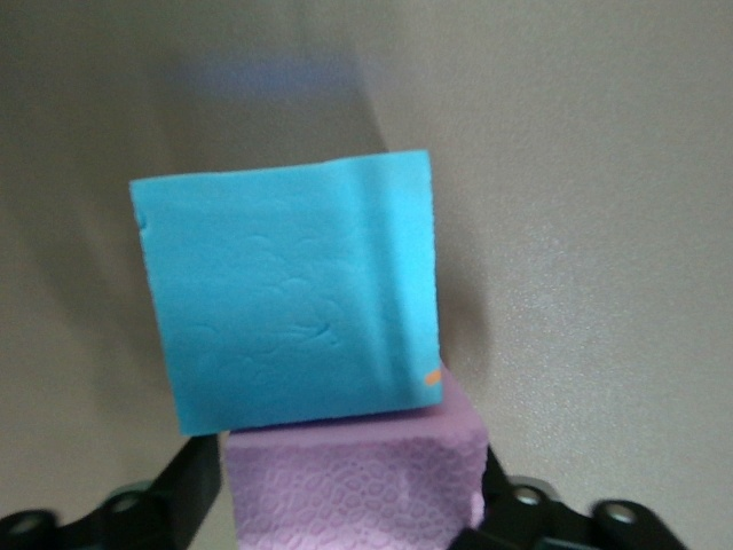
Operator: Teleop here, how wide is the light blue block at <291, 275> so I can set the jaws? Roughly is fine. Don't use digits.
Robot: sixty-one millimetres
